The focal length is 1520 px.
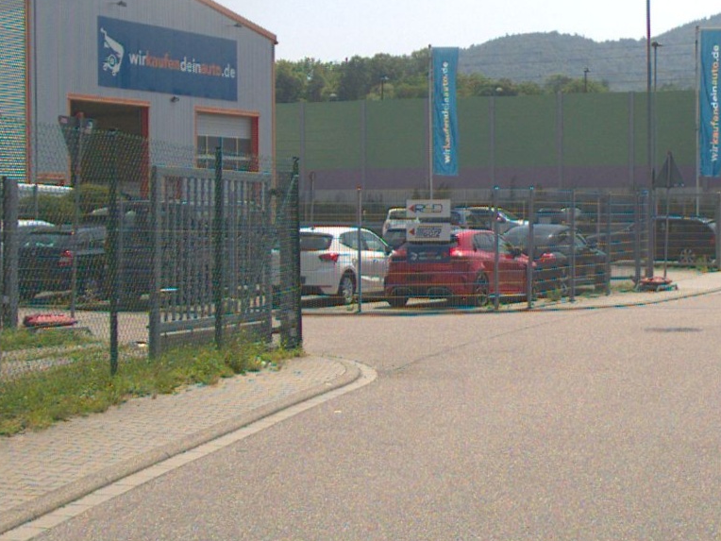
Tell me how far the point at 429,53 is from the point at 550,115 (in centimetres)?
1652

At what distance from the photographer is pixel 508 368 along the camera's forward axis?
15.4 metres

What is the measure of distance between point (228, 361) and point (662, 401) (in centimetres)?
418

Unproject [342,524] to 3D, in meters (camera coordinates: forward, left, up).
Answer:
(7.69, 0.09, -1.21)

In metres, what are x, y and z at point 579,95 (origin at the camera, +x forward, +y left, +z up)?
(76.66, -11.12, 8.47)

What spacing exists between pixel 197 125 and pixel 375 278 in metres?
23.3

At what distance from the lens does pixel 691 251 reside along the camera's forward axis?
4412 cm

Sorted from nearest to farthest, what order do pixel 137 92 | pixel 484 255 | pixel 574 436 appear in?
1. pixel 574 436
2. pixel 484 255
3. pixel 137 92

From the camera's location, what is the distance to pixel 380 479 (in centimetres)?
873

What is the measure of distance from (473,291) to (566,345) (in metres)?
9.85

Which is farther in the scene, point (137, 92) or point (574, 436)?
point (137, 92)

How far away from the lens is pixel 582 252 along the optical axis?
30521 millimetres

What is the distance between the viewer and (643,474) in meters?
9.14

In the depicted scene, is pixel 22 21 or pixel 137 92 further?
pixel 137 92

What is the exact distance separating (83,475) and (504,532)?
261 centimetres

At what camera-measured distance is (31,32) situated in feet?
146

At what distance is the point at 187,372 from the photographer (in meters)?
13.7

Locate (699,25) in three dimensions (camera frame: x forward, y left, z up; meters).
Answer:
(54.50, -12.33, 8.46)

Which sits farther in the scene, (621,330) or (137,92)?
(137,92)

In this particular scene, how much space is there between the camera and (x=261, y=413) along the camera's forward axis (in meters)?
11.6

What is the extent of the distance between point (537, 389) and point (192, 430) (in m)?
4.10

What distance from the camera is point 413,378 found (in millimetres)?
14629

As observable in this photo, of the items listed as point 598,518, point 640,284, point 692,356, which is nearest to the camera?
point 598,518
